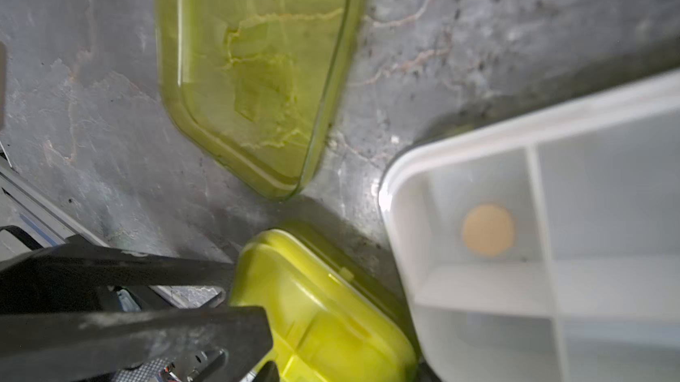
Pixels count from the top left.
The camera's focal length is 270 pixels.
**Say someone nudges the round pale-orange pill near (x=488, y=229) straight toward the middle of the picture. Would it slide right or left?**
left

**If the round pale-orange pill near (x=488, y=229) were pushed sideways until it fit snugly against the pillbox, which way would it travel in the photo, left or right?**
left

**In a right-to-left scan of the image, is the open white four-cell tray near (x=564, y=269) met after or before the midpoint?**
before

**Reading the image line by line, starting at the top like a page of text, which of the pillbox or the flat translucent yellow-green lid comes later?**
the pillbox

